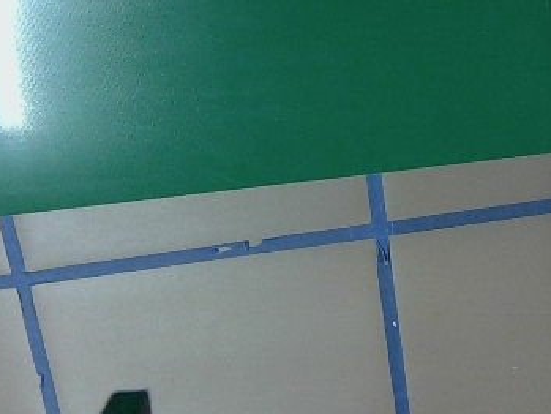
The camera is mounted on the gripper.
the spot at pixel column 453, row 138 z-depth: 389 millimetres.
distance camera to the spot at pixel column 120, row 283: 508 millimetres.
the spot at pixel column 286, row 157 camera depth: 399 millimetres.
